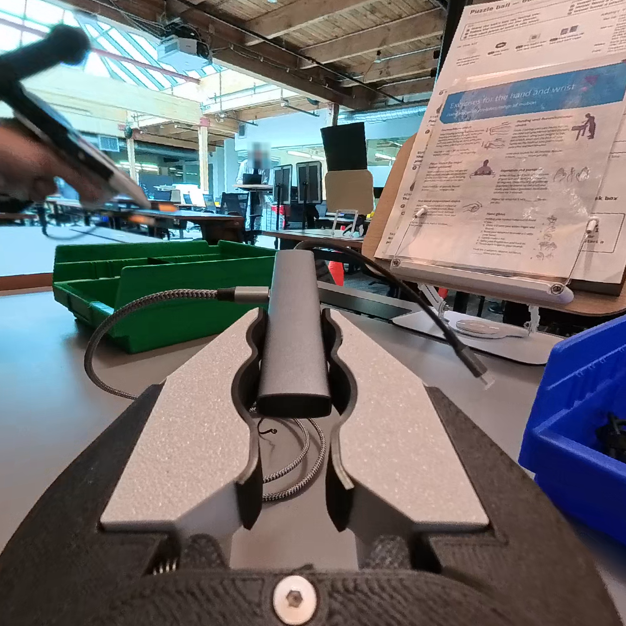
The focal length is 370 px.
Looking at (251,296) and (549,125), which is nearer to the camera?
(251,296)

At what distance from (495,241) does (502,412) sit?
226 millimetres

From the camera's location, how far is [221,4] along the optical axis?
17.416 ft

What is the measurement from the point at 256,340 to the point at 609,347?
29.7 cm

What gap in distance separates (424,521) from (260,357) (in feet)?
0.25

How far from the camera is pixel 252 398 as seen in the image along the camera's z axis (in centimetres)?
10.6

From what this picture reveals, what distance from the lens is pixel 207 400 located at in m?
0.09

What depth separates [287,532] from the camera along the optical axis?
0.639 ft

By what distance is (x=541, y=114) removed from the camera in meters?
0.51

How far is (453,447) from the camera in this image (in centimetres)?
7.6

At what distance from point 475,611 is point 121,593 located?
48 mm

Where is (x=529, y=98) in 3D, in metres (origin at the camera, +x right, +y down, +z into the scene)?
(0.277, -0.272, 0.521)

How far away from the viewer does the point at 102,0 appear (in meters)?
4.55

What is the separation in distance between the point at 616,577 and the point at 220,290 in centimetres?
25.2

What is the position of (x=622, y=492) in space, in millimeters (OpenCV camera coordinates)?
(160, 96, 193)

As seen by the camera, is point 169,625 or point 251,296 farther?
point 251,296

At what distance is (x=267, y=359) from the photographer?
0.12 m

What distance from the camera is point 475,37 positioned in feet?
2.01

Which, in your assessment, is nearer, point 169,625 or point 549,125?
point 169,625

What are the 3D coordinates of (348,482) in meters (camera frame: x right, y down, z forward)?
(0.006, 0.033, 0.068)

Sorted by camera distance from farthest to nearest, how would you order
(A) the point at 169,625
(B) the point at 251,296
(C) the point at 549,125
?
(C) the point at 549,125, (B) the point at 251,296, (A) the point at 169,625

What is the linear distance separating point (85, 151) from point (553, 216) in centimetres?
52.5

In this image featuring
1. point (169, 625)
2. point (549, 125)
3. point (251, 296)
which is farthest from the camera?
point (549, 125)
